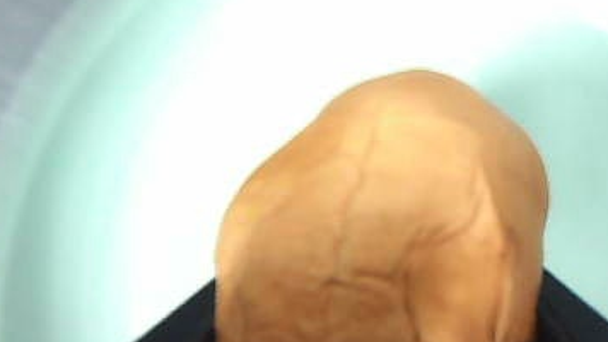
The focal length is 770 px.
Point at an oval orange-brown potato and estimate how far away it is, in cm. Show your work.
Location: (381, 245)
Endpoints: (218, 295), (535, 302)
Apparent size = sqrt((535 - 218)^2 + (302 - 295)^2) = 317 px
Actual size ≈ 4.0 cm
Distance from the camera = focal length * actual size / apparent size = 770 * 4.0 / 317 = 9.7 cm
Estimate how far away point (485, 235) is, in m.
0.09
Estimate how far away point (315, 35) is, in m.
0.20
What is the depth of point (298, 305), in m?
0.09
